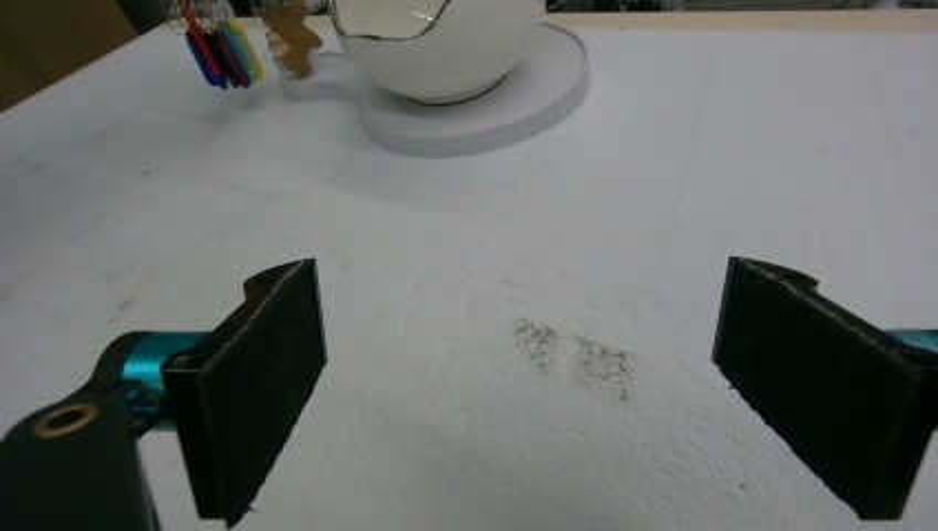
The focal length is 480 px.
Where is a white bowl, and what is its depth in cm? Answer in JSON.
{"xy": [434, 49], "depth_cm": 26.2}
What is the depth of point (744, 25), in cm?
35.3
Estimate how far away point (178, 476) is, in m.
0.187
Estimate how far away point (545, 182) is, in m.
0.266
